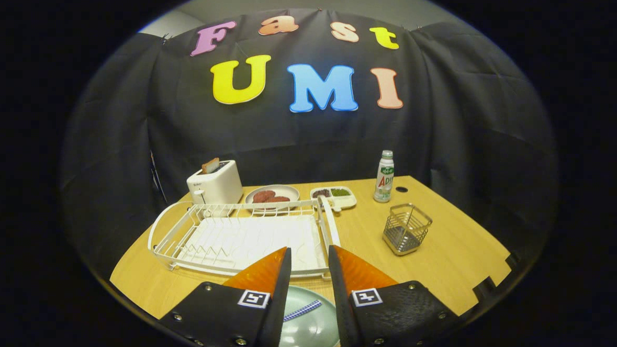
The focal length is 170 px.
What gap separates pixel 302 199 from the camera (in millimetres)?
636

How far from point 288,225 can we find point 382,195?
345 millimetres

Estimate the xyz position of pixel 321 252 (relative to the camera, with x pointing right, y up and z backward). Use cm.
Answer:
(3.0, -20.7, -35.6)

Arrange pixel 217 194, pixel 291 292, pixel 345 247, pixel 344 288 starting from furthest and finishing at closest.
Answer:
pixel 217 194 → pixel 345 247 → pixel 291 292 → pixel 344 288

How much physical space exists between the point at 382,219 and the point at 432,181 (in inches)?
27.85

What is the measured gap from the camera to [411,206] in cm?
35.7

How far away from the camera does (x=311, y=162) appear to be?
865mm

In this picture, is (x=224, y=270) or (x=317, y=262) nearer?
(x=224, y=270)

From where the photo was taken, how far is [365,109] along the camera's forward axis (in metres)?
0.824

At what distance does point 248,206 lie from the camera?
0.485 m

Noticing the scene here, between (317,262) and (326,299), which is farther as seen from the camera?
(317,262)

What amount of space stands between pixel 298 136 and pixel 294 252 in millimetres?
624

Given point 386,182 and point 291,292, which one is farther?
point 386,182

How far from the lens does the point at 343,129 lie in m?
0.840

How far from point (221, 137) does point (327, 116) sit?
1.777 ft

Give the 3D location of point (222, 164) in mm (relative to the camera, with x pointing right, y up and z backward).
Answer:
(-331, 43, -604)

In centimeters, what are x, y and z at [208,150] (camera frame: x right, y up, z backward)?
(-51.7, 13.9, -77.0)

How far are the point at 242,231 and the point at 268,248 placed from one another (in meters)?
0.116

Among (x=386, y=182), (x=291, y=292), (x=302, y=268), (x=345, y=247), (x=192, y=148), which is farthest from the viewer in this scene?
(x=192, y=148)

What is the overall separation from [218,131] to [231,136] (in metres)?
0.077

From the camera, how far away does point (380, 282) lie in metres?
0.074

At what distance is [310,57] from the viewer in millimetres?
706

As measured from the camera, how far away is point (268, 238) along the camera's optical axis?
1.350ft
